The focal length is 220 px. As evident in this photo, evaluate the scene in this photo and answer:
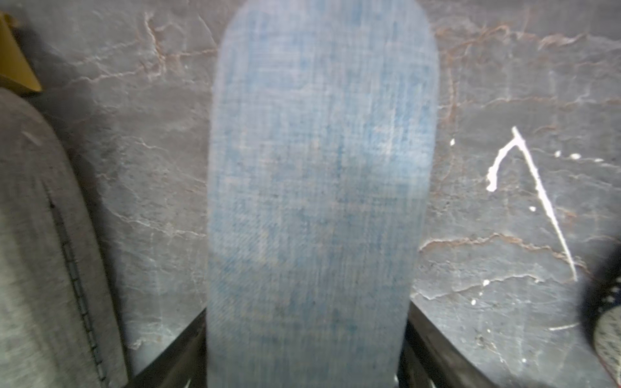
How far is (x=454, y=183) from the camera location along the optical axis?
0.301 ft

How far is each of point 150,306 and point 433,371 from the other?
11.6 centimetres

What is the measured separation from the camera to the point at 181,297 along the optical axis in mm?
99

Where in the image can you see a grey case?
(40,252)

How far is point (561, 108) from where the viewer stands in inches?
3.46

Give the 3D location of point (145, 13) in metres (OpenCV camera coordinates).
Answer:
(-0.065, -0.064, 0.086)

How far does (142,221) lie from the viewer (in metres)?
0.095

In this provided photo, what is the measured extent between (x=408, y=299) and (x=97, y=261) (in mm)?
124

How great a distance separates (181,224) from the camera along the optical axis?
0.095 metres

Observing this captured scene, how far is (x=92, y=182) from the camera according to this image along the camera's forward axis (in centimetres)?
9.4

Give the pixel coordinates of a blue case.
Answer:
[319, 167]

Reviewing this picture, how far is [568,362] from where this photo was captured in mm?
100

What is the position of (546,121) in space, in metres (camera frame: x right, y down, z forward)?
(0.097, -0.024, 0.088)

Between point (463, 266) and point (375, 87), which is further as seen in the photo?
point (463, 266)

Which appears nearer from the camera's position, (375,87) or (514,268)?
(375,87)

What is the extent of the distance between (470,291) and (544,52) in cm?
9.6

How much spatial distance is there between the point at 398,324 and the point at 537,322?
3.26 inches

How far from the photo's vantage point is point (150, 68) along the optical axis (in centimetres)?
8.8
